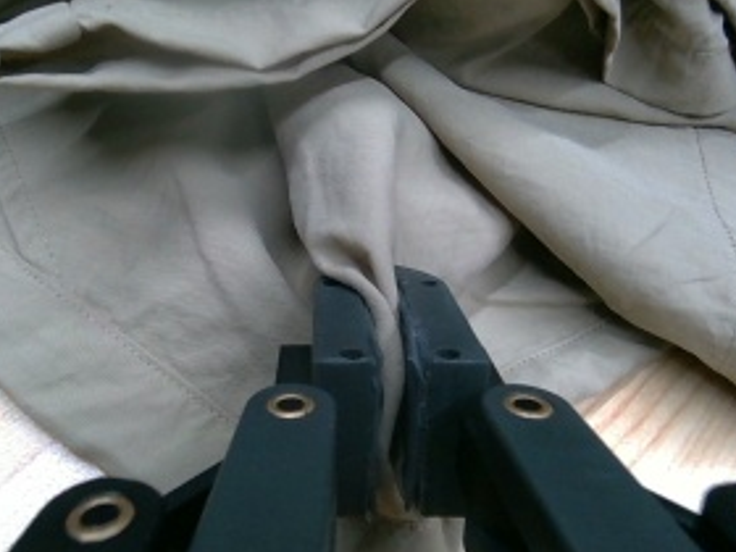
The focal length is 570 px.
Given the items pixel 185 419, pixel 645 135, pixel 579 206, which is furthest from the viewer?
pixel 645 135

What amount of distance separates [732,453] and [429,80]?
105 mm

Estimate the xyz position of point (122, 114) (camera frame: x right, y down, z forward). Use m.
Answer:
(-0.064, -0.042, 0.142)

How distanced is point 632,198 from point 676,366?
3.6 centimetres

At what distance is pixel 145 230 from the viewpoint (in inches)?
4.59

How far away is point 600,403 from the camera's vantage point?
0.110 m

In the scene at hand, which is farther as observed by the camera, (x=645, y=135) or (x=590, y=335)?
(x=645, y=135)

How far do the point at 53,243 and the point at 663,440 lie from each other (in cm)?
12.6

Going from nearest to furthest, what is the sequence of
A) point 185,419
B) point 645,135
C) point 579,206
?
point 185,419
point 579,206
point 645,135

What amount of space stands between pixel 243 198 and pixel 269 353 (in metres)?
0.042

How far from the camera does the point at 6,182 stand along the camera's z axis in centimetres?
12.3

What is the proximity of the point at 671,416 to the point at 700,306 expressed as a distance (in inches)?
0.84

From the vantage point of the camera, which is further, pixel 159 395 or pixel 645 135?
pixel 645 135

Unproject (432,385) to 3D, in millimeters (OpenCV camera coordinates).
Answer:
(8, 15, 77)

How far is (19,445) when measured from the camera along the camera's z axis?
3.95 inches

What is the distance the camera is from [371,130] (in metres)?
0.113

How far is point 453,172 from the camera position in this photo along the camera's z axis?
13.4cm

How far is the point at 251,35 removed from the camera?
0.101 metres

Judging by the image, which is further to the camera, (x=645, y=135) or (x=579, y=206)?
(x=645, y=135)

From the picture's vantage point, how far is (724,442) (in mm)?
123

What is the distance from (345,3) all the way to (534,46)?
0.228ft

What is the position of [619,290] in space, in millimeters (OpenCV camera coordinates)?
(48, 3, 114)

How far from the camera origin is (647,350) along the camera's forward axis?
12.2 cm
